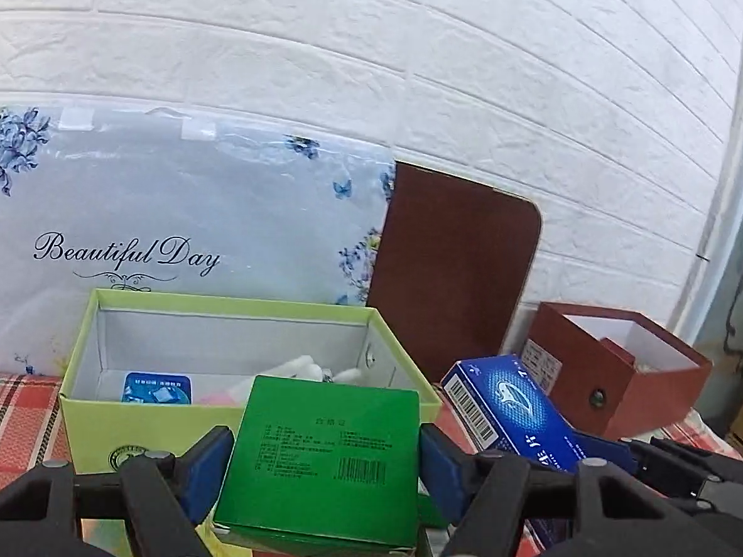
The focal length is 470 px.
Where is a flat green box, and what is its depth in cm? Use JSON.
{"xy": [325, 460], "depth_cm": 13.2}
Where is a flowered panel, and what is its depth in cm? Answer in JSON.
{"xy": [130, 234], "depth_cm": 38.0}
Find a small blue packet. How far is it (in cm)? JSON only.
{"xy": [157, 388], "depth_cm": 34.3}
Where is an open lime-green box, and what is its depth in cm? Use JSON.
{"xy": [93, 429], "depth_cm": 27.7}
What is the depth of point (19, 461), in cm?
29.8
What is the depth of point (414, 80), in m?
0.412
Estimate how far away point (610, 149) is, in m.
0.516
